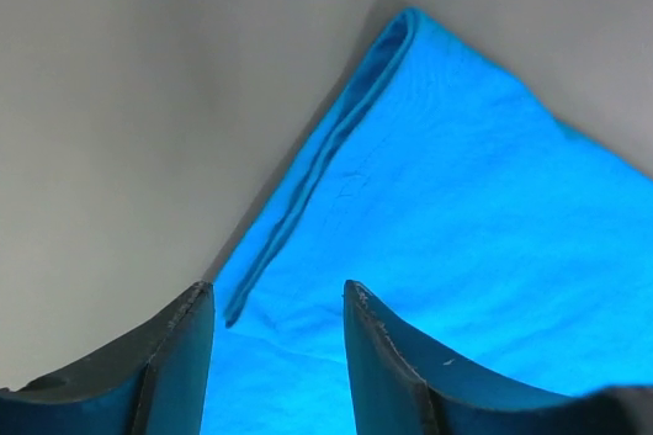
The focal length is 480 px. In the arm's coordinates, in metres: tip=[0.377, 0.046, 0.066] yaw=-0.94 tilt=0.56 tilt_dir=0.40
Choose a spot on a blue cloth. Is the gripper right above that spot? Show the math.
Blue cloth: pixel (438, 190)
Going straight down, the gripper lands at: (262, 242)
Error right in the image ≈ 0.071 m
Error up in the image ≈ 0.019 m
Image right, in the arm's axes = (cos(yaw), sin(yaw)) = (cos(-0.94), sin(-0.94)) = (0.590, -0.808)
Image up, in the arm's axes = (-sin(yaw), cos(yaw)) = (0.808, 0.590)
Move = error right · image right + error up · image up = 0.071 · (0.590, -0.808) + 0.019 · (0.808, 0.590) = (0.057, -0.046) m
Goal = tip + move = (0.377, 0.046) + (0.057, -0.046) = (0.434, 0.000) m
Length of the move = √(0.057² + (-0.046)²) = 0.073 m
Lined up (within 0.02 m)? 0.073 ≥ 0.02, so no
